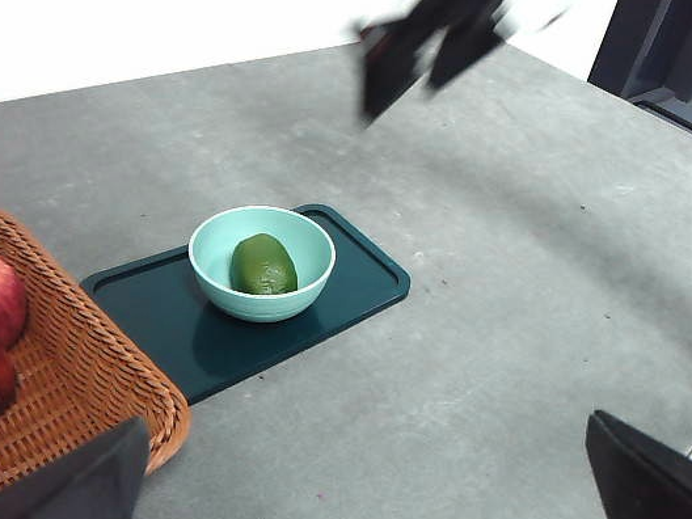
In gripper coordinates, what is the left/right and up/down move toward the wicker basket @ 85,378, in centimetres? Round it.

20 cm to the left, 14 cm down

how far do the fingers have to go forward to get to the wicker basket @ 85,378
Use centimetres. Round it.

About 27 cm

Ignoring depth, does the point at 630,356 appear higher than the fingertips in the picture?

Yes

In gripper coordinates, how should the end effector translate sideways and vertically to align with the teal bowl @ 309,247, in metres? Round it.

0.06 m to the left, 0.08 m down

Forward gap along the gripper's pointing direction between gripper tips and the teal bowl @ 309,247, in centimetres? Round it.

About 42 cm

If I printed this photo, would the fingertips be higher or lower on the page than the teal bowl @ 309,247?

Lower

